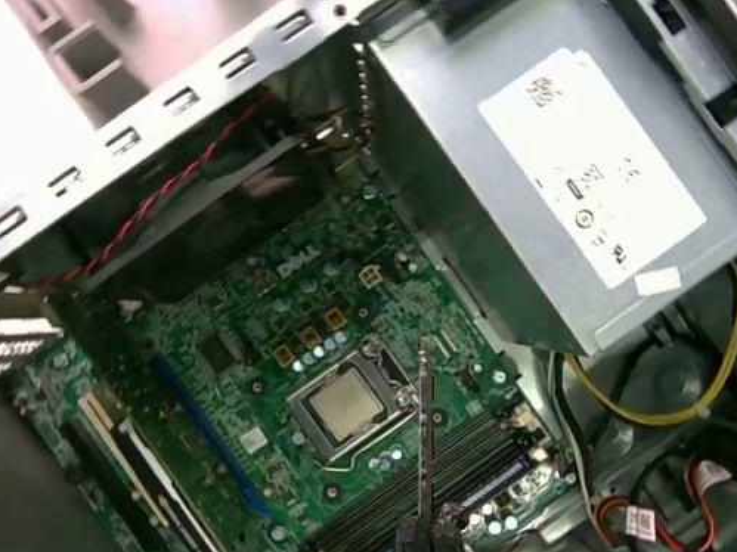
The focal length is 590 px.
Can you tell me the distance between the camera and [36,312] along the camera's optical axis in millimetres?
283

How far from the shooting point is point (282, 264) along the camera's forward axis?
0.347 meters

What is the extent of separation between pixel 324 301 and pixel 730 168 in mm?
216

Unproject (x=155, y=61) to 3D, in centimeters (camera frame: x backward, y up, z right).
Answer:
(-36.4, 12.9, -12.8)

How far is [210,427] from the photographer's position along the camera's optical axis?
0.335 m

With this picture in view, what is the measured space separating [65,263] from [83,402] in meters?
0.152

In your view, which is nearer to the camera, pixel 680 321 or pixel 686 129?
pixel 686 129

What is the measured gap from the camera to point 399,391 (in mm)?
338

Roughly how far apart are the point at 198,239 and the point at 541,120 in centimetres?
14.1

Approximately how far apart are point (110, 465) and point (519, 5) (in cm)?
31.6

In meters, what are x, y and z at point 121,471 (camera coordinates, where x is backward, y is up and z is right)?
(-0.334, -0.113, -0.142)

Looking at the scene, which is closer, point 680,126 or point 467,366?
point 680,126

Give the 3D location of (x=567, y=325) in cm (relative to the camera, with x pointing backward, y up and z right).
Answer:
(-20.0, -1.7, 6.9)

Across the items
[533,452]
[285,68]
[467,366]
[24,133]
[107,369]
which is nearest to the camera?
[285,68]

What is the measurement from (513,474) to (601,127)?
0.201 meters

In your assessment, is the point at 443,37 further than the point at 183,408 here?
No

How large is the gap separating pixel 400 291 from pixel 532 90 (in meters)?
0.161

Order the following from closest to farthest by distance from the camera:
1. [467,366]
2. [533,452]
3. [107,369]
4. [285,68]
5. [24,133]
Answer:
[285,68], [107,369], [533,452], [467,366], [24,133]

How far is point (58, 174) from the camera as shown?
192 mm

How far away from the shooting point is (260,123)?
0.688ft

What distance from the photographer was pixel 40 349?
1.114 ft

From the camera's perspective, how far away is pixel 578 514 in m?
0.336

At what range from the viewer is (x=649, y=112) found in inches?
8.03
